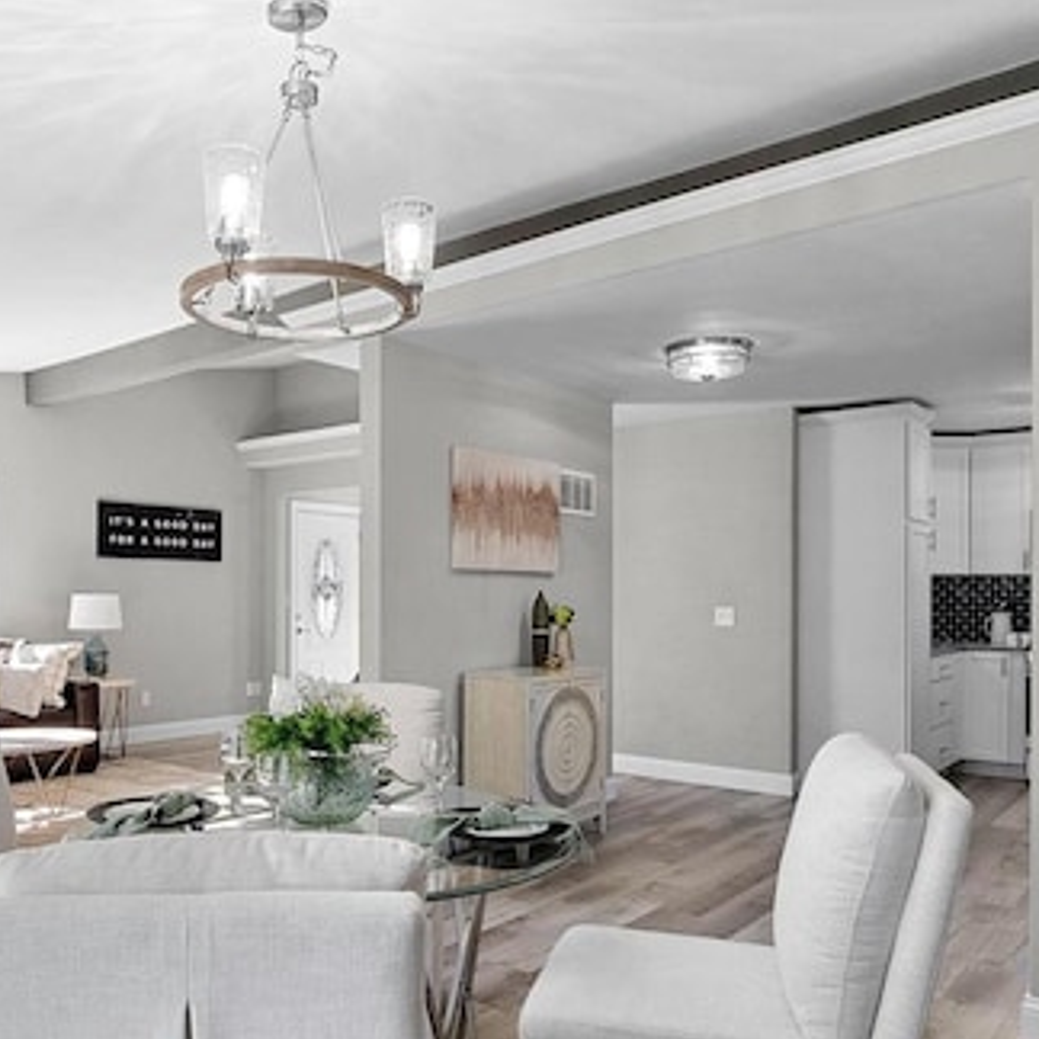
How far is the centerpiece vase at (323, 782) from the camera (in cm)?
228.5
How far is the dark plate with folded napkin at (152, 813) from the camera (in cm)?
236.3
